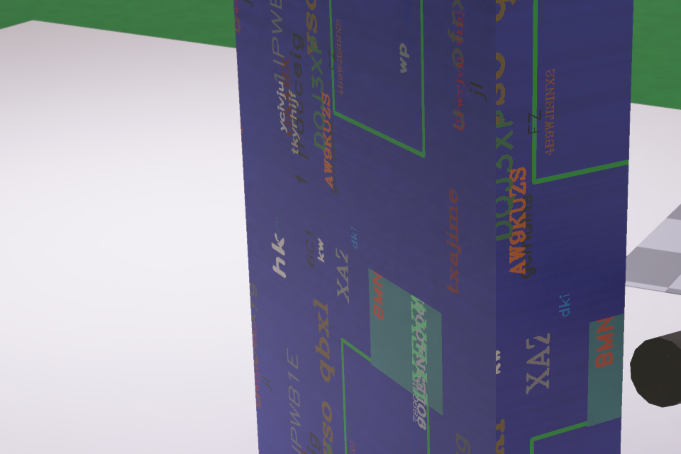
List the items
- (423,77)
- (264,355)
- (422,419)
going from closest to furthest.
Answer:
1. (423,77)
2. (422,419)
3. (264,355)

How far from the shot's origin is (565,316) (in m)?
0.543

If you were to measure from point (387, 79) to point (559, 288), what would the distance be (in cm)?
9.3

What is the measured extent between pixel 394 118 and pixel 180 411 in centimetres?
28.2

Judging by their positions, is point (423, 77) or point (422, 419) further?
point (422, 419)

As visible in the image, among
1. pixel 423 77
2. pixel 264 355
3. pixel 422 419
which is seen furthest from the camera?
pixel 264 355

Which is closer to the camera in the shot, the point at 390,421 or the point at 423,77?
the point at 423,77

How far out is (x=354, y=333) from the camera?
2.048 ft

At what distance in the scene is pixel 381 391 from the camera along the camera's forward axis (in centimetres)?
61.3

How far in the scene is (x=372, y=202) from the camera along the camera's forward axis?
0.590 meters

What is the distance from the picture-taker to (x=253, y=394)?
0.812 m

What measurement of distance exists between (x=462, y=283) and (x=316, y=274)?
112mm

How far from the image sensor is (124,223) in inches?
41.61

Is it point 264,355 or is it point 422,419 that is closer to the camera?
point 422,419

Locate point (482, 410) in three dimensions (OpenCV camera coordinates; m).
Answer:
(0.048, 0.061, 0.548)

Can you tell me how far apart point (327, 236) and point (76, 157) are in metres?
0.600

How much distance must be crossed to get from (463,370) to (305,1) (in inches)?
6.01

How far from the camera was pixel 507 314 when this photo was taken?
0.531 m

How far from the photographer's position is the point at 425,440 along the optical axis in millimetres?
589

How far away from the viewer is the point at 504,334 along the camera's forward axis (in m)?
0.533

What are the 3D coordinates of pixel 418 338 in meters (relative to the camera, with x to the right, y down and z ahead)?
(0.027, 0.040, 0.579)

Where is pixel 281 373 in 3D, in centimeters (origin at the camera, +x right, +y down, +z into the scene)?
(-2.5, 6.2, 69.5)

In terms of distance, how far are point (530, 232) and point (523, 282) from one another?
17mm
